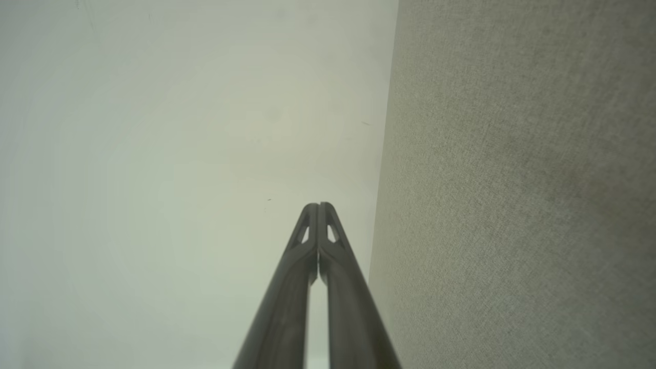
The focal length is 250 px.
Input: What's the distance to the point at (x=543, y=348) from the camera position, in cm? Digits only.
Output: 14.0
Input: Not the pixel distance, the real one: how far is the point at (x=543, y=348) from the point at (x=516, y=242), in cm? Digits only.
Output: 6.2
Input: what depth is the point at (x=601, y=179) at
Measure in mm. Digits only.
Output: 106
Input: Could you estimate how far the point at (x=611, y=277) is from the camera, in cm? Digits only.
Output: 10.4
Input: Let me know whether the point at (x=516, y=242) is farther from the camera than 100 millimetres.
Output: Yes
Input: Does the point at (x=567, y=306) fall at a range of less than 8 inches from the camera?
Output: Yes
